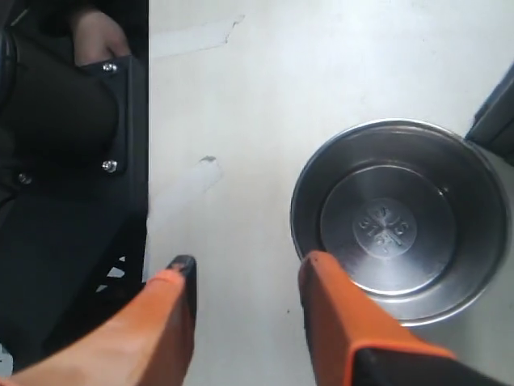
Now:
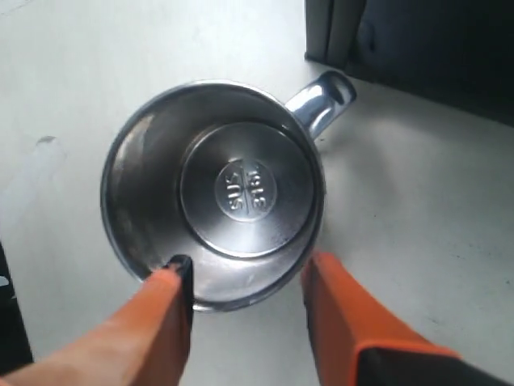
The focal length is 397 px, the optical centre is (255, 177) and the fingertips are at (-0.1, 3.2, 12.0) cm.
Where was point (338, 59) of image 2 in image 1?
[503, 149]
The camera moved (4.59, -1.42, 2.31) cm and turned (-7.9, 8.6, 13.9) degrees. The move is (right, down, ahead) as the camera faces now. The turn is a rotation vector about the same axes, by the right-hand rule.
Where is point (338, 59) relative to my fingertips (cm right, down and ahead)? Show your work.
Match in image 1: (503, 149)
Lens distortion: small
Corrected for the turn = (503, 149) rotated by (7.9, -8.6, -13.9) degrees = (413, 48)
Shift in x = 413 - 338 = 75 px
Pixels from centre = 413 - 255 = 158 px
Depth = (focal length * move right - pixels from centre * move ahead) / shift = (397 * 4.59 - 158 * 2.31) / 75 = (1822.23 - 364.98) / 75 = 1457.25 / 75 = 19.4 cm
Right of the camera = (x - centre x) * depth / focal length = (338 - 255) * 19.4 / 397 = 4.1 cm
Down from the camera = (y - centre y) * depth / focal length = (59 - 177) * 19.4 / 397 = -5.8 cm
Offset = (right, down, depth) - fingertips = (4.1, -5.8, 19.4) - (-0.1, 3.2, 12.0) = (4.2, -9.0, 7.4) cm
Would the fingertips close on that exact spot? no
